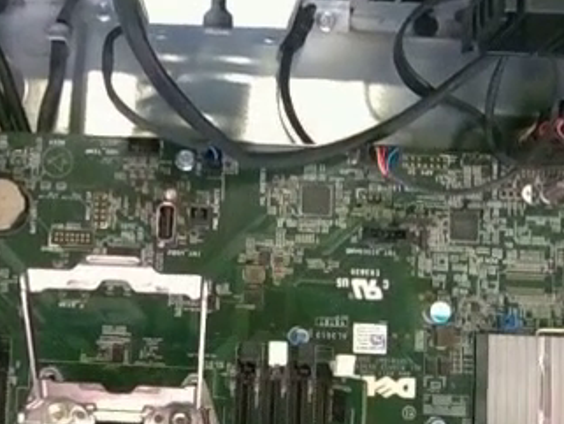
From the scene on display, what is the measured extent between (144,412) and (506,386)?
13.4 cm

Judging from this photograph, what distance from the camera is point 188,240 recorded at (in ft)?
0.884

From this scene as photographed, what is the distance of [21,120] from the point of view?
0.916 feet

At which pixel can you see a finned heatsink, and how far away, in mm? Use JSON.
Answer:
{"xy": [540, 393], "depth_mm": 267}

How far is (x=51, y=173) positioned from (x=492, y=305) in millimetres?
179

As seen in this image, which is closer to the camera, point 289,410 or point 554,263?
point 289,410

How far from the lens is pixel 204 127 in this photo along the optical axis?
0.785 feet

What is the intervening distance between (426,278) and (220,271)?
0.079 metres

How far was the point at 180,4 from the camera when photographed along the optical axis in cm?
19.9

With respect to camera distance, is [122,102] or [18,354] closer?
[18,354]

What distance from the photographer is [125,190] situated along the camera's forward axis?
270mm

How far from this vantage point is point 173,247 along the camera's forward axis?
268mm

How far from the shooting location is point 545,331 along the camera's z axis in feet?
0.916

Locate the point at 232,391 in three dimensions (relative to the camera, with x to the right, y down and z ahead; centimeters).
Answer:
(-1.8, 6.8, 26.1)

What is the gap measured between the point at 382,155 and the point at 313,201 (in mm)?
32

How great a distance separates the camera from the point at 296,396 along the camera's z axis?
0.260 meters

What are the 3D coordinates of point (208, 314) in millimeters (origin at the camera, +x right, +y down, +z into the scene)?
(-28, 39, 265)

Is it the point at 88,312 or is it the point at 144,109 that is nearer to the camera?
the point at 88,312
